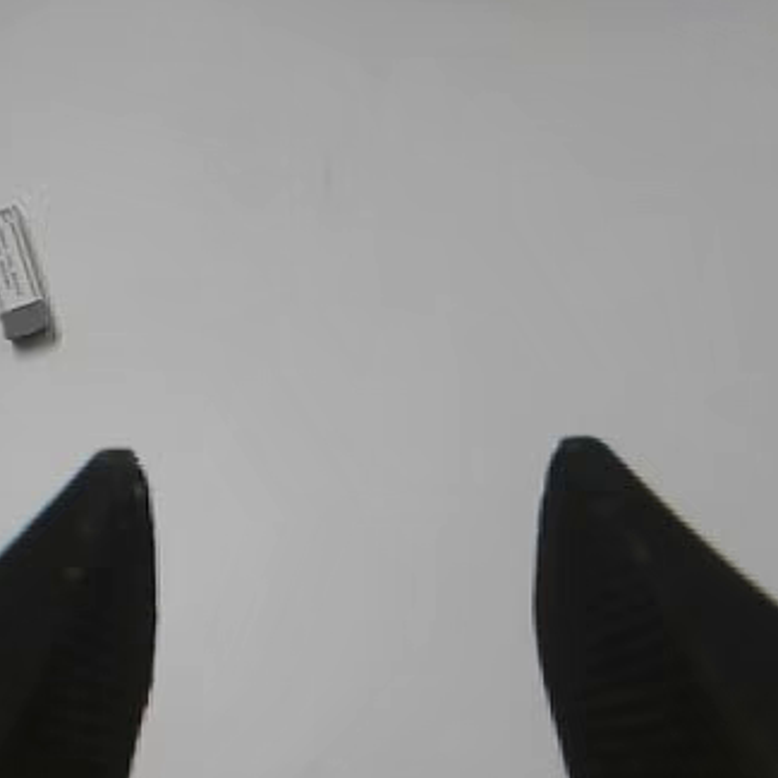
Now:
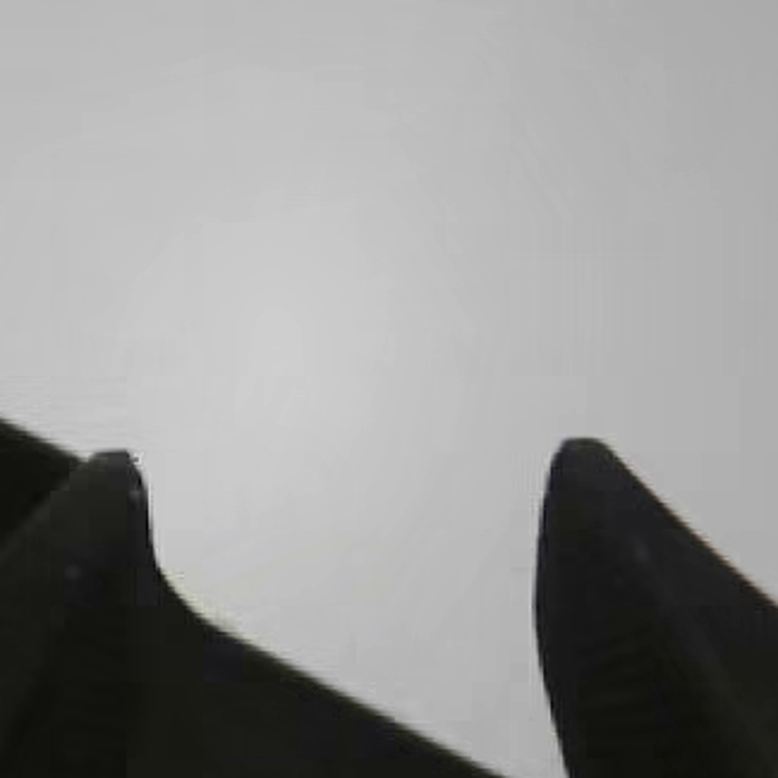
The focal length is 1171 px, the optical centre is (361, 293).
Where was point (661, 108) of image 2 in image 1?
[323, 212]
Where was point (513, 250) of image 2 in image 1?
[224, 372]
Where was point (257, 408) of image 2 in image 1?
hidden
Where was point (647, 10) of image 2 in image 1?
[288, 133]
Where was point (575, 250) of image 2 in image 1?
[280, 355]
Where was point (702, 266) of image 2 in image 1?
[395, 336]
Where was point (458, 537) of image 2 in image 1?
[239, 652]
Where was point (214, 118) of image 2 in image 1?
out of view
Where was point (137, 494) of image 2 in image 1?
on the gripper
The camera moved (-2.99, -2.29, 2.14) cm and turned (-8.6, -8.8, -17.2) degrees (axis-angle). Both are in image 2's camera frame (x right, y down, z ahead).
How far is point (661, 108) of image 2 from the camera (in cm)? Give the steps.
Match in image 1: (323, 212)
Lens distortion: small
With the camera's turn undone = (323, 212) rotated by (8.6, 8.8, 17.2) degrees = (556, 53)
Shift in x = 556 − 661 = -105 px
Pixels from centre = 556 − 361 = 195 px
Depth = (focal length × move right − pixels from centre × move ahead) ÷ shift = (1171 × (-2.99) − 195 × 2.14) ÷ (-105) = (-3501.29 − 417.3) ÷ (-105) = -3918.59 ÷ (-105) = 37.3 cm
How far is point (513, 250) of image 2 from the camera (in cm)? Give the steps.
Match in image 1: (224, 372)
Lens distortion: small
With the camera's turn undone = (224, 372) rotated by (8.6, 8.8, 17.2) degrees = (411, 181)
Shift in x = 411 − 513 = -102 px
Pixels from centre = 411 − 361 = 50 px
Depth = (focal length × move right − pixels from centre × move ahead) ÷ shift = (1171 × (-2.99) − 50 × 2.14) ÷ (-102) = (-3501.29 − 107) ÷ (-102) = -3608.29 ÷ (-102) = 35.4 cm
